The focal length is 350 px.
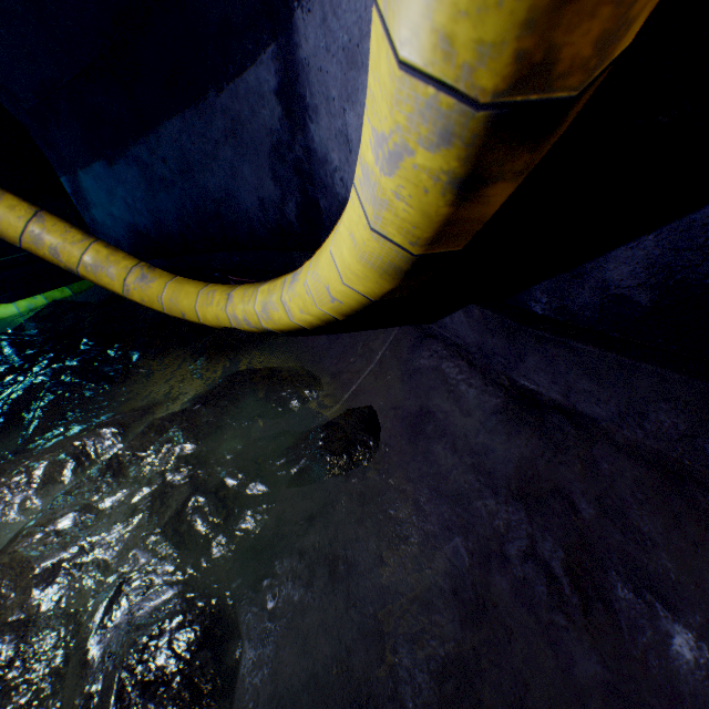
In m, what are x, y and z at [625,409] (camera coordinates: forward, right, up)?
(1.02, 0.78, -0.16)

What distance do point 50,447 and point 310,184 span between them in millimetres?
2686

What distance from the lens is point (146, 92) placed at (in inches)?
173

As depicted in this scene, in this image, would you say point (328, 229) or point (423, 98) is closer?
point (423, 98)

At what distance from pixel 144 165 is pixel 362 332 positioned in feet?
16.4

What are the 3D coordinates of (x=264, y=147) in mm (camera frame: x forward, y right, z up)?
(3432, -874, 2000)

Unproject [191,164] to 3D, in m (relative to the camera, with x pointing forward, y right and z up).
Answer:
(4.57, -2.11, 2.45)

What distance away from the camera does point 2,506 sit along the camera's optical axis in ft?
5.74

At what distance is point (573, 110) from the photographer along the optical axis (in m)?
0.62

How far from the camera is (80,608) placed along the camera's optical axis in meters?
1.23

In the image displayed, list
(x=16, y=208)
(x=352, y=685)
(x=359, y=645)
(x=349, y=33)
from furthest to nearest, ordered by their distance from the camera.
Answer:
1. (x=16, y=208)
2. (x=349, y=33)
3. (x=359, y=645)
4. (x=352, y=685)

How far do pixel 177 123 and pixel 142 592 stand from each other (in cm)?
500

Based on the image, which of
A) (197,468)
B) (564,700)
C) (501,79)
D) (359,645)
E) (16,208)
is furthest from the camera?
(16,208)

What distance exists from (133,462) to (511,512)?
5.79 feet

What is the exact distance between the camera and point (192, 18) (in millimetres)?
3277

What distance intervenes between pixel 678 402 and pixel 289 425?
1.62m

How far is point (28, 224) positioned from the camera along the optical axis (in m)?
3.12

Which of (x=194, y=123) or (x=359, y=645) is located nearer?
(x=359, y=645)

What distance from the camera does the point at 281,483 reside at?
1.61 metres

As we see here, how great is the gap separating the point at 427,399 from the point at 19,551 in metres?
1.71

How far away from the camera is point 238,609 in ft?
3.85

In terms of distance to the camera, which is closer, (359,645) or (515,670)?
(515,670)

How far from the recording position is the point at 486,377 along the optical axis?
4.66 ft
